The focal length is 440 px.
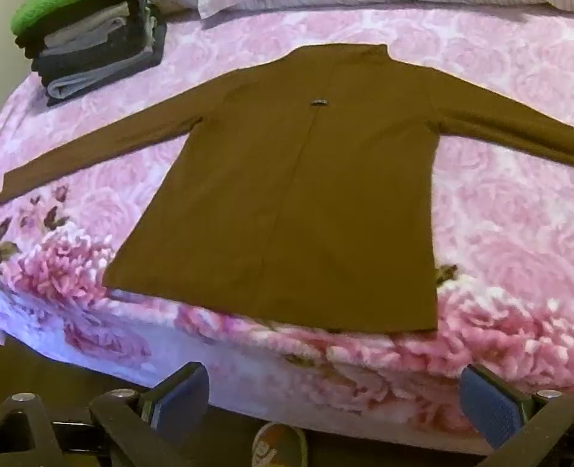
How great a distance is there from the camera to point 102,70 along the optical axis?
940 mm

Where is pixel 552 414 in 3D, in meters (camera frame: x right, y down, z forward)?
(0.053, 0.035, 0.073)

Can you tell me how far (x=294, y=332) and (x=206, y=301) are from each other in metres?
0.117

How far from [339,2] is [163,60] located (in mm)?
419

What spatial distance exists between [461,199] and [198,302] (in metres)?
0.358

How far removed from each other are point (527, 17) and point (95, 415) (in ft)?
3.275

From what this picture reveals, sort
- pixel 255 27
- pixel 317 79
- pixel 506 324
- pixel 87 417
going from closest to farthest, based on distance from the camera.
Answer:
pixel 87 417
pixel 506 324
pixel 317 79
pixel 255 27

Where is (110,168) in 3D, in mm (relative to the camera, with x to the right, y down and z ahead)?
(-312, -118, 748)

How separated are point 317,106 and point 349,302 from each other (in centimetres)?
36.2

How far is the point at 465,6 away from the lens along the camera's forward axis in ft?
2.695

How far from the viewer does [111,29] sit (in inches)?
34.75

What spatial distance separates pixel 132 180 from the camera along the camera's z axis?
71.5 cm

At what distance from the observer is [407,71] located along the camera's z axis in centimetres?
72.7

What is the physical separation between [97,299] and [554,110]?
74.9cm

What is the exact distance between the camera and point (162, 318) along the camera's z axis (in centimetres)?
55.1

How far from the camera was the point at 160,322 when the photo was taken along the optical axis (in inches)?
21.74

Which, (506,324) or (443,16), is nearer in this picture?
(506,324)

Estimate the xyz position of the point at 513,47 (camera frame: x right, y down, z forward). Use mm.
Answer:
(417, -361, 719)

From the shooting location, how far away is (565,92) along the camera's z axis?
2.064ft

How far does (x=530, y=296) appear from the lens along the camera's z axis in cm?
45.1

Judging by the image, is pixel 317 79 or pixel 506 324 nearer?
pixel 506 324

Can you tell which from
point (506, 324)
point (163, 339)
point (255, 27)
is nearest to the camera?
point (506, 324)

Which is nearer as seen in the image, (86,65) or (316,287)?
(316,287)
